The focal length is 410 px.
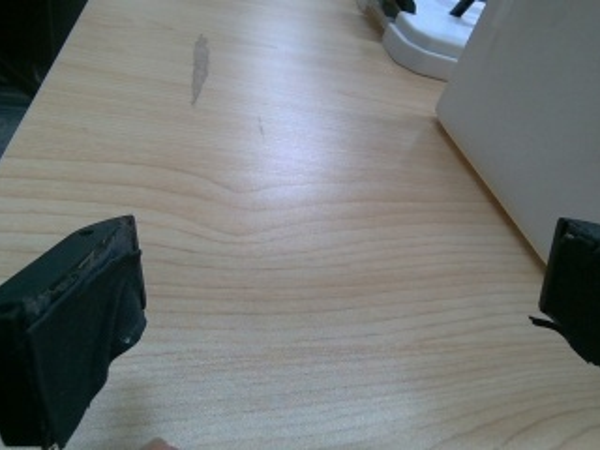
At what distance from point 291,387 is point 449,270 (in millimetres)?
89

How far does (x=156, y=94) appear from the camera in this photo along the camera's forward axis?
0.684 ft

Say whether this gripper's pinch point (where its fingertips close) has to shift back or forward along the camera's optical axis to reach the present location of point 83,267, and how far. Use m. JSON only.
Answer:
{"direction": "back", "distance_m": 0.045}

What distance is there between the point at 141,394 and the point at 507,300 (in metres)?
0.14

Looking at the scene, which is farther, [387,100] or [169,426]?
[387,100]

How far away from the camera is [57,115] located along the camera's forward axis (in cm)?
17.9

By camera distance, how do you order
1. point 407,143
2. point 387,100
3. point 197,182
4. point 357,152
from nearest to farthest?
point 197,182 → point 357,152 → point 407,143 → point 387,100

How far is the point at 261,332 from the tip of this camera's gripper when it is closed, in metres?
0.04

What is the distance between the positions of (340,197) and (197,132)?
0.07m

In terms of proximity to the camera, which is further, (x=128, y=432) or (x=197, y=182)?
(x=197, y=182)

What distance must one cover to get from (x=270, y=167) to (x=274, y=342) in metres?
0.09

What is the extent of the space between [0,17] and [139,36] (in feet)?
3.67

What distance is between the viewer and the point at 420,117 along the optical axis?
270 millimetres

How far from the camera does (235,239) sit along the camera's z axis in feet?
0.51

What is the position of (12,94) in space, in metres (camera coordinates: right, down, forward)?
(-0.800, -0.362, 1.122)

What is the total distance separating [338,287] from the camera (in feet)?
0.50

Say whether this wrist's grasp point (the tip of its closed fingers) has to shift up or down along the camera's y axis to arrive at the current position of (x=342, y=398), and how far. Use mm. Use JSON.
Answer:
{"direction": "down", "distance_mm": 50}

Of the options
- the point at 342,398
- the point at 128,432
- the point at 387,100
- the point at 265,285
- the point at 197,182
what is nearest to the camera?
the point at 128,432

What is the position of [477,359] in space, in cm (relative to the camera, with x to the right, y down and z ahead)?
(6.3, 4.8, 14.5)

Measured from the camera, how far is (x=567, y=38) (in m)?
0.18

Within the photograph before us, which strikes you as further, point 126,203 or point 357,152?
point 357,152

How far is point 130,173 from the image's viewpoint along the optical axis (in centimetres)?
16.5

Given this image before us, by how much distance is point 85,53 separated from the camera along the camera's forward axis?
0.22 m

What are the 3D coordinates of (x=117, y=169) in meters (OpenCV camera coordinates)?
(-0.074, -0.023, 0.165)

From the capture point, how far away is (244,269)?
0.15 metres

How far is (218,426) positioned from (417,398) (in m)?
0.06

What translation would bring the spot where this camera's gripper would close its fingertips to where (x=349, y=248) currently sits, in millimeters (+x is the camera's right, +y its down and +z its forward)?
(10, 8, 56)
